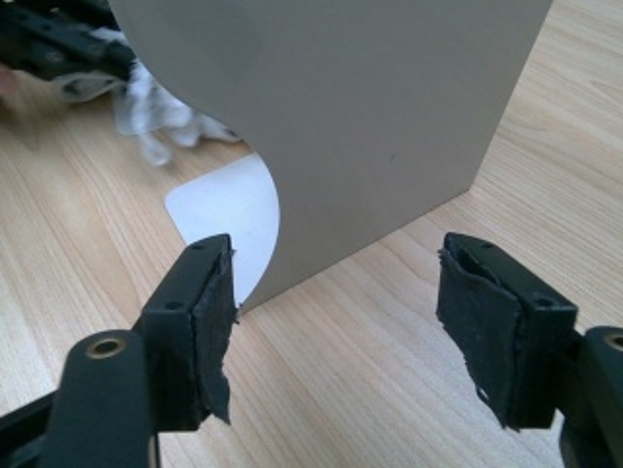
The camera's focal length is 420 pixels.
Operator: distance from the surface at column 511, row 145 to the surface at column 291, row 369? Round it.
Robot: Best guess: 17 centimetres.
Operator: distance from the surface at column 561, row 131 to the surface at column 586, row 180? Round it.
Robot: Best guess: 4 centimetres.
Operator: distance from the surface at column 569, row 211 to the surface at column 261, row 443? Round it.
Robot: Best guess: 18 centimetres.
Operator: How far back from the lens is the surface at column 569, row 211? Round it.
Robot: Roughly 21 centimetres.
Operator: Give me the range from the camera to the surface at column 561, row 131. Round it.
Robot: Its depth is about 24 centimetres.
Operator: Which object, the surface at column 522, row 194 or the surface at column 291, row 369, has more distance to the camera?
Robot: That would be the surface at column 522, row 194.
